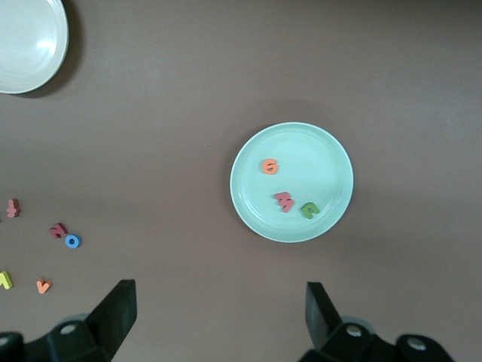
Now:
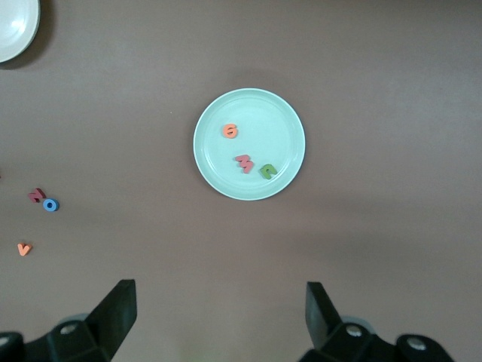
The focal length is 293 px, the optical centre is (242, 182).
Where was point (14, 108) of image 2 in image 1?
[37, 138]
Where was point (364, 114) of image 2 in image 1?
[417, 149]
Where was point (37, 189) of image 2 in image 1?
[58, 224]
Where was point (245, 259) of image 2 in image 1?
[281, 302]
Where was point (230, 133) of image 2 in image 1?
[270, 168]
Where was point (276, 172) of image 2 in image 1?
[318, 211]
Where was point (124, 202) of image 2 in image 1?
[152, 240]
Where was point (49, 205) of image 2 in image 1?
[71, 241]
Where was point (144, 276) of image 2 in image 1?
[170, 318]
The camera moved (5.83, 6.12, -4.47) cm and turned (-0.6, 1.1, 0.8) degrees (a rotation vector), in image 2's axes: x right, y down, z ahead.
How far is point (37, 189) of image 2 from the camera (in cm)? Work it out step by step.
In image 1: (58, 224)
Lens distortion: small
Without the rotation = (58, 224) rotated by (0.6, -1.1, -0.8) degrees = (51, 224)
Shift in y = 224 - 189 = 35 px
Pixels from centre = 224 - 182 = 42 px
Depth = (focal length * move down - pixels from centre * move ahead) / shift = (293 * 6.12 - 42 * (-4.47)) / 35 = (1793.16 - (-187.74)) / 35 = 1980.9 / 35 = 56.6 cm
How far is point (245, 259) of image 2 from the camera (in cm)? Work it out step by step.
In image 1: (281, 302)
Lens distortion: small
Without the rotation = (281, 302) rotated by (0.6, -1.1, -0.8) degrees = (277, 298)
Shift in y = 298 - 259 = 39 px
Pixels from centre = 298 - 182 = 116 px
Depth = (focal length * move down - pixels from centre * move ahead) / shift = (293 * 6.12 - 116 * (-4.47)) / 39 = (1793.16 - (-518.52)) / 39 = 2311.68 / 39 = 59.3 cm
